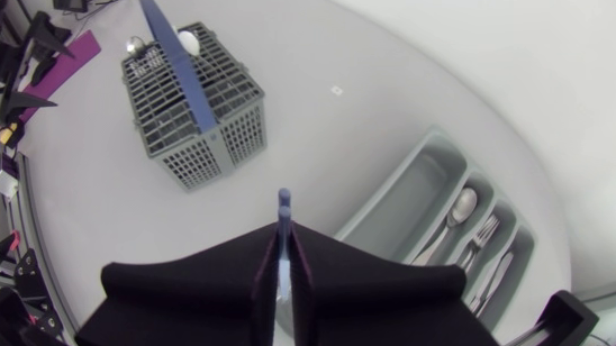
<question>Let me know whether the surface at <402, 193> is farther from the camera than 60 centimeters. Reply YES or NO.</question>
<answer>NO</answer>
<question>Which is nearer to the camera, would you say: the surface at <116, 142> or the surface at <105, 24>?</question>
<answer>Closer: the surface at <116, 142></answer>
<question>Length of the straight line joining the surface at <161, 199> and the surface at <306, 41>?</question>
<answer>It comes to 42.0 centimeters.</answer>
